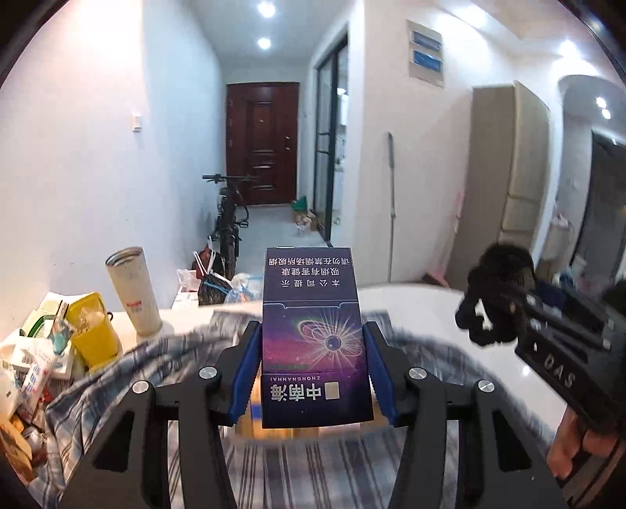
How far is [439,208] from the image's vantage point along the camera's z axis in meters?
1.625

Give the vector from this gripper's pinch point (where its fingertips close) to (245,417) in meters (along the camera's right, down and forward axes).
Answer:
(-0.093, 0.176, 0.144)

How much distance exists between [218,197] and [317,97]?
193.9 cm

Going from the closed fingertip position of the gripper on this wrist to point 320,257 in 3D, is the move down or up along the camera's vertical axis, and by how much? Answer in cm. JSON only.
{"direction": "up", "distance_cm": 3.8}

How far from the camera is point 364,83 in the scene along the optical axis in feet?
3.750

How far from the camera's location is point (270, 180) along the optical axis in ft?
12.827

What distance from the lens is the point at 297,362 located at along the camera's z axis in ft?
0.334

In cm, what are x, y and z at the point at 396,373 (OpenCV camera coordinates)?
(2.9, 3.8, 7.5)

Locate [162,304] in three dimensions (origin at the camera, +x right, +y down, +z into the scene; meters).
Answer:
(-0.915, 0.242, 1.247)

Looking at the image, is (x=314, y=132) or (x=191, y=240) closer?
(x=191, y=240)

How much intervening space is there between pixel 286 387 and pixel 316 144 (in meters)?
3.141

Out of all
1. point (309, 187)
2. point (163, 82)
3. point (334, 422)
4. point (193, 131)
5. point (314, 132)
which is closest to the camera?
point (334, 422)

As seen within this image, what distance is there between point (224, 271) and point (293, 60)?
3.206 metres

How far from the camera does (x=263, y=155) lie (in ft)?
12.105

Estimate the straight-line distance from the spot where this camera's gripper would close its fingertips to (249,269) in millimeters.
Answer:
2109

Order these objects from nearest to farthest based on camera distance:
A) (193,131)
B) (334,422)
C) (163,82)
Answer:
1. (334,422)
2. (163,82)
3. (193,131)

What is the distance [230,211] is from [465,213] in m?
2.163

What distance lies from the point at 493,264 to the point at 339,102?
2532mm

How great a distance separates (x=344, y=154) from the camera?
5.277ft

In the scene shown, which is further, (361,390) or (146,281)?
(146,281)

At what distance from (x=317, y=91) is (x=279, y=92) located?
1102mm

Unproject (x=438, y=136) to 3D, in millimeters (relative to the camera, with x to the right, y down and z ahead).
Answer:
(891, -909, 1366)

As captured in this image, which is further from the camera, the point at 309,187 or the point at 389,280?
the point at 309,187

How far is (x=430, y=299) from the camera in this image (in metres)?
0.550

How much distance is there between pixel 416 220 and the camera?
1.634 m

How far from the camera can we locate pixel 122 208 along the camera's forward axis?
0.825 metres

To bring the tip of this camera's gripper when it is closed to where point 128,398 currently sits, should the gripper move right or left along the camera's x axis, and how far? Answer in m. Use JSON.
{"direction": "left", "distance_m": 0.060}
